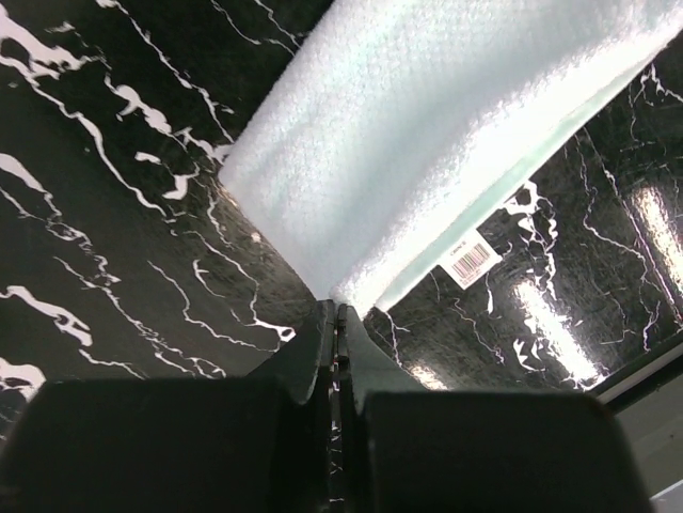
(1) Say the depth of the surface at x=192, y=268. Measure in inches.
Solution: 9.3 inches from the camera.
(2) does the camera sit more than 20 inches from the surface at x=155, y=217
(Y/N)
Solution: N
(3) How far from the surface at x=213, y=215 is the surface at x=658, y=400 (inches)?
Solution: They're about 14.2 inches apart.
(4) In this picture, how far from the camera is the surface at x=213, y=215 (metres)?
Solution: Somewhere near 0.225 metres.
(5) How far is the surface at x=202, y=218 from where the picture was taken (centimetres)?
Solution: About 22.6 centimetres.
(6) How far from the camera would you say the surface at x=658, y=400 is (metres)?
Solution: It's about 0.325 metres away.
